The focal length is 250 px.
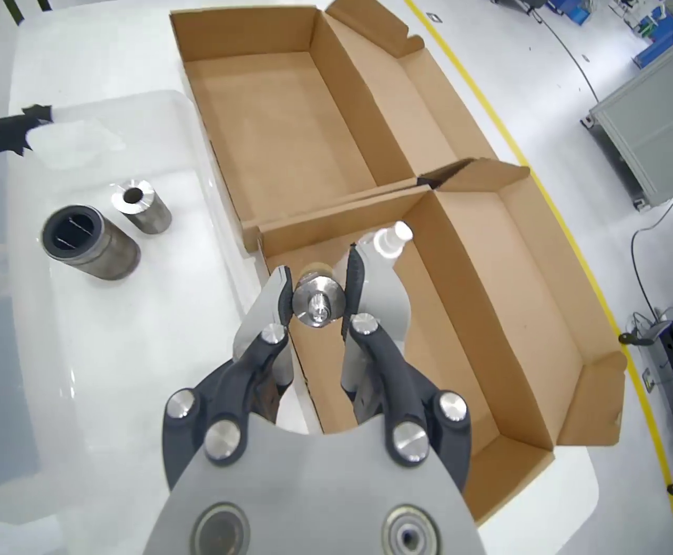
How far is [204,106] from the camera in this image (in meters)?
0.334

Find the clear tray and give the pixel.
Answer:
[174,120]

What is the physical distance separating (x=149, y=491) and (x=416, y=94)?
0.673m

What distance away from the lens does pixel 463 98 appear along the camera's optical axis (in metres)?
1.464

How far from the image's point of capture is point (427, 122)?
0.426 m

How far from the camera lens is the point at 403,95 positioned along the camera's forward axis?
15.82 inches

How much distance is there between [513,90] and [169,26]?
218.6cm

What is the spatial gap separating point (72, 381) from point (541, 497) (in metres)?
0.565

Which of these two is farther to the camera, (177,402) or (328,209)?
(328,209)

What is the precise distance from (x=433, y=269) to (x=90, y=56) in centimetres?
56.8

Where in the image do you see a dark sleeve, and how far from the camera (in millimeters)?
(91, 250), 199 millimeters

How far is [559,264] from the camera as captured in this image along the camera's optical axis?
0.380 m

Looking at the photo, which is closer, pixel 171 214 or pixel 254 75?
pixel 171 214

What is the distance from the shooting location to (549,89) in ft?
5.908

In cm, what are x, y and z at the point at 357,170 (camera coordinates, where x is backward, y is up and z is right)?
(-36.0, 14.0, 4.0)

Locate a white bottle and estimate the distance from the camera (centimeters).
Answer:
(385, 242), 19.7 centimeters

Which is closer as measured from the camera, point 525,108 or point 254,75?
point 254,75

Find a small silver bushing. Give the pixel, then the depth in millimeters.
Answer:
[143, 207], 236 millimeters

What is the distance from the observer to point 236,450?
54 millimetres

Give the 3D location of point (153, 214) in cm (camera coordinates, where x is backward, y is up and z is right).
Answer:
(-25.0, 5.4, -17.8)

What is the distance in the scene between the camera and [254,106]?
0.352m
